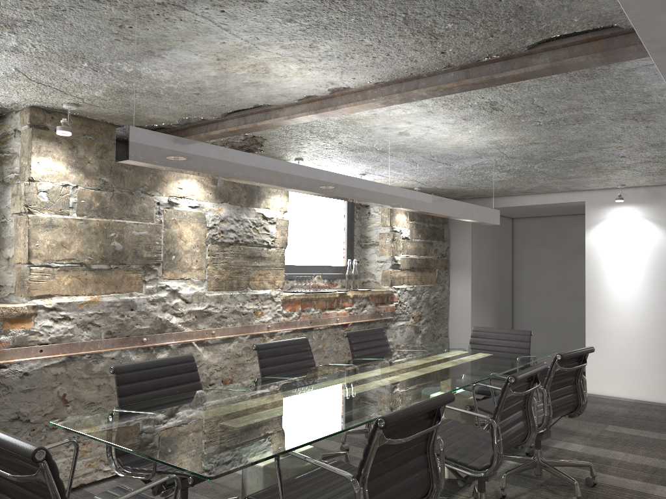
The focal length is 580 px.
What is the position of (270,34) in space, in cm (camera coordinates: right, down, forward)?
(-23, -80, 214)

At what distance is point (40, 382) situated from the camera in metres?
3.13

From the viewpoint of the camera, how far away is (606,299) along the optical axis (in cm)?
599

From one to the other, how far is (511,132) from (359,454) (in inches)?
93.5

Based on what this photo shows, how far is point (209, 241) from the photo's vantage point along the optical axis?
409 cm

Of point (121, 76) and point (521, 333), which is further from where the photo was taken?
point (521, 333)

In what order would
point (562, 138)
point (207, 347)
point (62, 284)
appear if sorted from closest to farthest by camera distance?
point (62, 284), point (562, 138), point (207, 347)

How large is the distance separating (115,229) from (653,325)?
509cm

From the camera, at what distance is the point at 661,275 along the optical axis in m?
5.69

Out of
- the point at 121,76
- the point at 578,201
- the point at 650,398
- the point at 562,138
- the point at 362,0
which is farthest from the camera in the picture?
the point at 578,201

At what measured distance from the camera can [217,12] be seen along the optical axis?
6.41 feet

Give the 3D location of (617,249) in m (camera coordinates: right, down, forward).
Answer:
(2.93, 0.00, 5.94)

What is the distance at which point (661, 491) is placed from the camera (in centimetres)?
337

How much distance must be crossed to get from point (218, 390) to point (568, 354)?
190cm

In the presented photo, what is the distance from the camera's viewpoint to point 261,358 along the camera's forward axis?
3359 mm

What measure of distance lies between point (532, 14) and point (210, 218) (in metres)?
2.70

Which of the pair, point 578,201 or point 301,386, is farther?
point 578,201

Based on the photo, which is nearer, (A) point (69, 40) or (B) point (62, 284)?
(A) point (69, 40)

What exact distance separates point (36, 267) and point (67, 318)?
1.10 ft

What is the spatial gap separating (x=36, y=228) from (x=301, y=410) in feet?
6.05

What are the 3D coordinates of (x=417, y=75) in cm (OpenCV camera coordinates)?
(37, -77, 256)

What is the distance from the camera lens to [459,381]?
2.97 m

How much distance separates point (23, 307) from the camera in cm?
304
